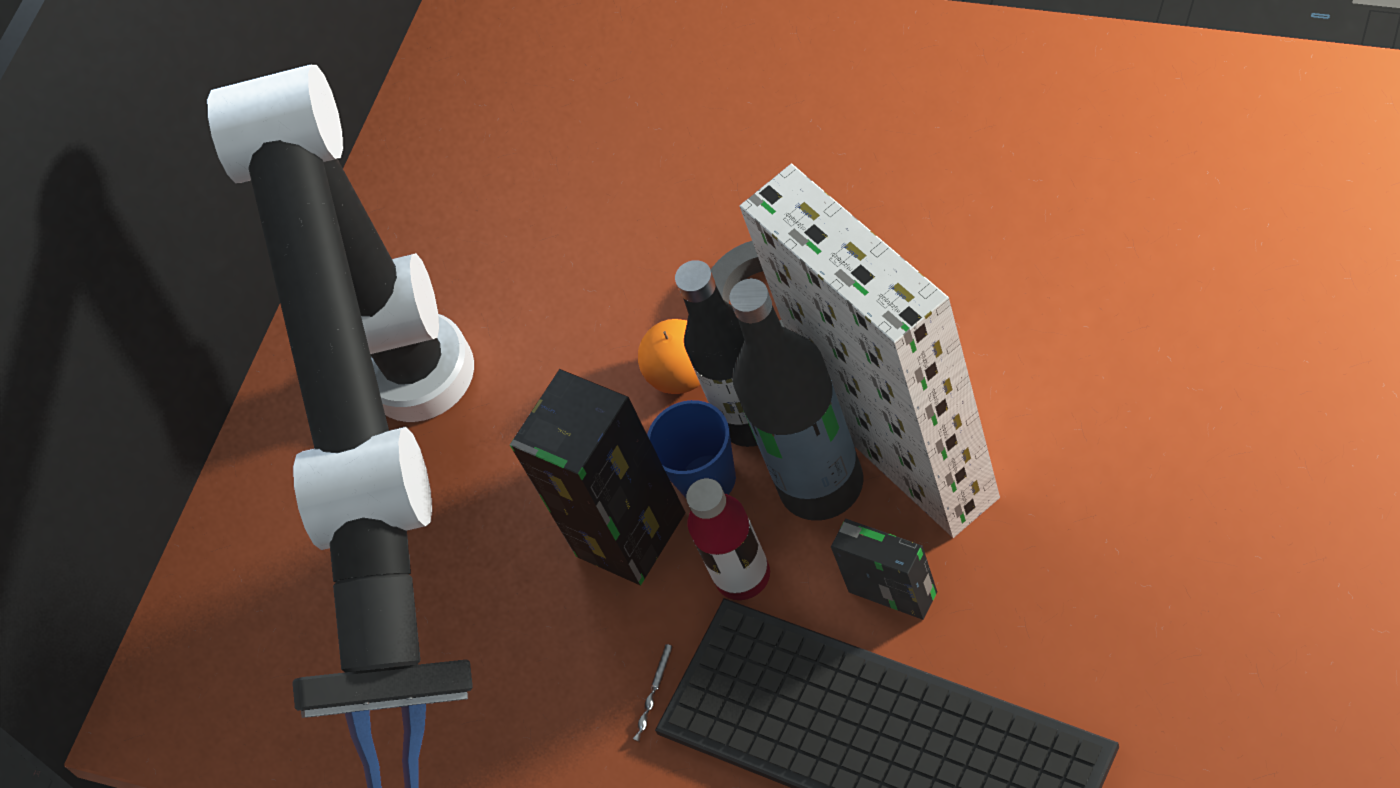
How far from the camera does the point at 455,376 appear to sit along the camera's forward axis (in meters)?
2.194

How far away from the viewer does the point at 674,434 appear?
2088 millimetres

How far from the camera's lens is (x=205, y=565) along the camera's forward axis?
7.178 ft

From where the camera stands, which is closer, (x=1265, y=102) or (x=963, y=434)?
(x=963, y=434)

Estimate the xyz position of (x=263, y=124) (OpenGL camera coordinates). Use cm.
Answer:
(-34.9, 21.5, -190.9)

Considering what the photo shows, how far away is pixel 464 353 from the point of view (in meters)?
2.205

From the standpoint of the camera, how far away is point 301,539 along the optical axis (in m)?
2.178

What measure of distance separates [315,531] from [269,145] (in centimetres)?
31.6

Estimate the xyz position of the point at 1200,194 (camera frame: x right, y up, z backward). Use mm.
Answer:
(450, 179, -2148)

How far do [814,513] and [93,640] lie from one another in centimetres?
65.2

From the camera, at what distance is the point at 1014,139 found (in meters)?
2.226

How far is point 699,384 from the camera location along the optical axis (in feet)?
7.030

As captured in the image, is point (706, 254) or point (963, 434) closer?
point (963, 434)

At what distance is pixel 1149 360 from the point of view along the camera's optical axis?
207.3 cm

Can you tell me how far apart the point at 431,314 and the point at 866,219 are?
16.22 inches

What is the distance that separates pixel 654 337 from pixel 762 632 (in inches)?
11.61

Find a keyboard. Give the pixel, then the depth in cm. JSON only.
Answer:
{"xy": [861, 717], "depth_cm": 194.6}
